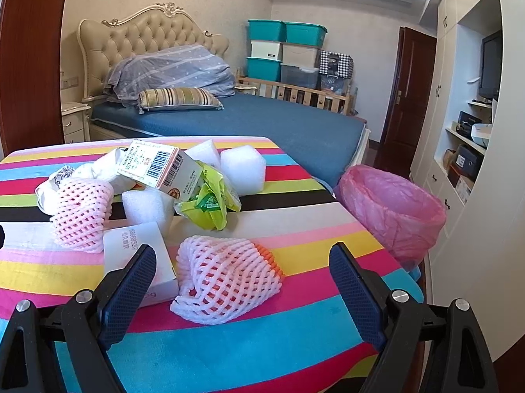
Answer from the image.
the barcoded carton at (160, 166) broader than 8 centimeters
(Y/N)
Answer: N
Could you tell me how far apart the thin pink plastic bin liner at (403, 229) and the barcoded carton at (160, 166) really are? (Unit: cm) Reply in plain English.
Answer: About 37.6 centimeters apart.
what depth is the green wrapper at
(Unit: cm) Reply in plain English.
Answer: Around 29.5 centimeters.
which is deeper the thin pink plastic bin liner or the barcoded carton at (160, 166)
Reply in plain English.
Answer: That would be the thin pink plastic bin liner.
